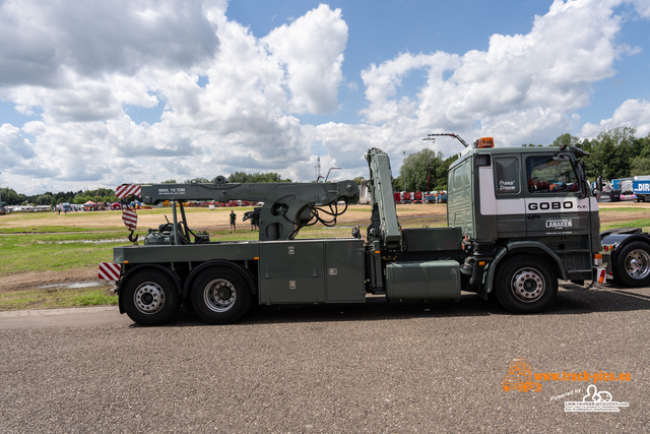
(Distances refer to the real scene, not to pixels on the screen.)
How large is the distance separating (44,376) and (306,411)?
11.0 ft

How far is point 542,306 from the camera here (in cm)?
699

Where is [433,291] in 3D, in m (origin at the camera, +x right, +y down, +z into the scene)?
(1.84, 1.26, 7.02)

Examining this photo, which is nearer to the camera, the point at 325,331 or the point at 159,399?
the point at 159,399

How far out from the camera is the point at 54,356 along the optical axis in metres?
5.65

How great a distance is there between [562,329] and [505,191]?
2437mm

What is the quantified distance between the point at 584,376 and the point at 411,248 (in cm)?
369

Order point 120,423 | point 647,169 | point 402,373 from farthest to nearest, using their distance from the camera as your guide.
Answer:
point 647,169 > point 402,373 > point 120,423

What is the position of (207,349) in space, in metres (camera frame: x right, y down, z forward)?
(-1.64, 1.84, 5.76)

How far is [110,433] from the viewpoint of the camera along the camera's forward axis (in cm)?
362

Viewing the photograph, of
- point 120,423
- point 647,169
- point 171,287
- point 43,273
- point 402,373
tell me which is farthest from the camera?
point 647,169

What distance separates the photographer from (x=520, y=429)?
3457 mm

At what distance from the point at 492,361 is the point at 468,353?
13.4 inches

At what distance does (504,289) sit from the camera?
277 inches

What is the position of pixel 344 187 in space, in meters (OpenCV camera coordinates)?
(0.38, -0.57, 7.96)

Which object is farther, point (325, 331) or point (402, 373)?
point (325, 331)

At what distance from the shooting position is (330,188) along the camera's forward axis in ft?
26.1

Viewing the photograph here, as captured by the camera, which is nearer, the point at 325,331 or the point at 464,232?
the point at 325,331

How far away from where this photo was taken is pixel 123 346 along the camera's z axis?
6027mm

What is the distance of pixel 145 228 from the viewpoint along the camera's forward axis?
3700 centimetres

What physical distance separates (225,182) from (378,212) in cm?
292

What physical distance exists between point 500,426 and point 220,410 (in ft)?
8.30

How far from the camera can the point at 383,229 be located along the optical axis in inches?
293
